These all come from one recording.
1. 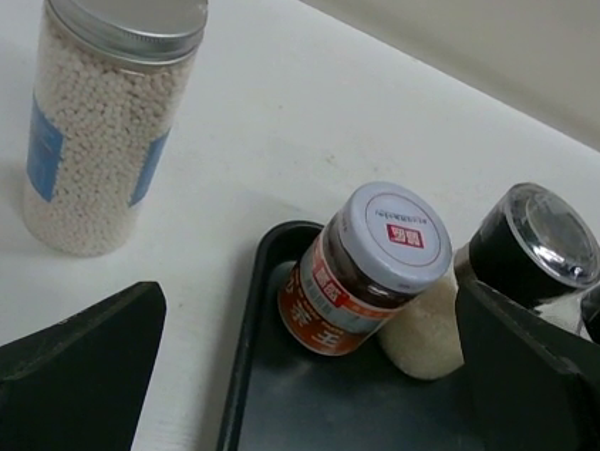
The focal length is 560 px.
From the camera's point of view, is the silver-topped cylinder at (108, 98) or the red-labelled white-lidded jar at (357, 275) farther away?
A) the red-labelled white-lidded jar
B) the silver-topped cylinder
A) the red-labelled white-lidded jar
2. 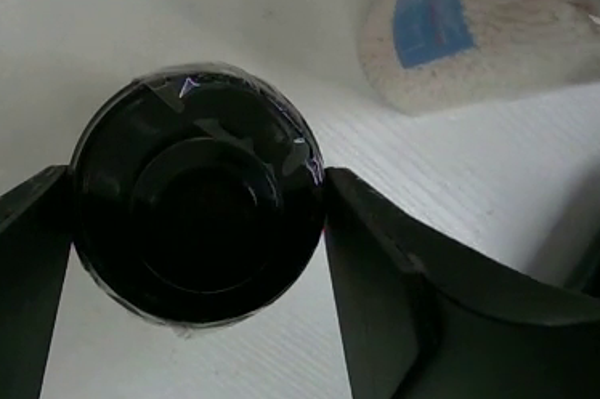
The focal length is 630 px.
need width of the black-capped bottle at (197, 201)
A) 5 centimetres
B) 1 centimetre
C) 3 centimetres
A) 5 centimetres
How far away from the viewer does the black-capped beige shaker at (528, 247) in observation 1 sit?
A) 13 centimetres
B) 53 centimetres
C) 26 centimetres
C) 26 centimetres
